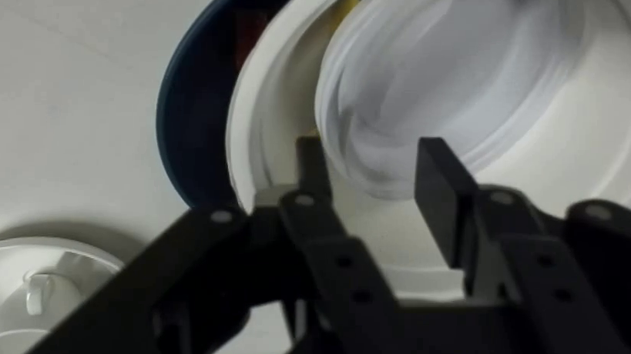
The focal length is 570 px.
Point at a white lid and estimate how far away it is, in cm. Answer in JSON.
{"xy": [461, 59], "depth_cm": 20.6}
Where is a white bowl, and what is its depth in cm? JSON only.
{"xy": [601, 143], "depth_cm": 20.9}
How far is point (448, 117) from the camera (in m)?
0.22
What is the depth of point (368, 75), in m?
0.20
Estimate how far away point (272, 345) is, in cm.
46.3
